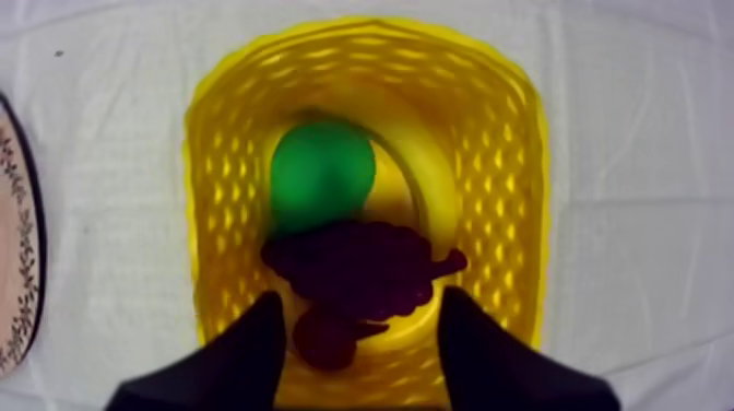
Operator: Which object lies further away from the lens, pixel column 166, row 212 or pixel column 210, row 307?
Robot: pixel column 166, row 212
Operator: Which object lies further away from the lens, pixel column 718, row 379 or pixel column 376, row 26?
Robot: pixel column 718, row 379
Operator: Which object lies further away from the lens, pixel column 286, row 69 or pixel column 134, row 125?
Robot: pixel column 134, row 125
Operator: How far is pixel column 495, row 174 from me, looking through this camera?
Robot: 25.4 cm
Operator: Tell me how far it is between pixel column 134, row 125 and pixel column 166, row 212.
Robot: 7.0 cm
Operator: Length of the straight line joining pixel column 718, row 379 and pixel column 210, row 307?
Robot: 55.1 cm
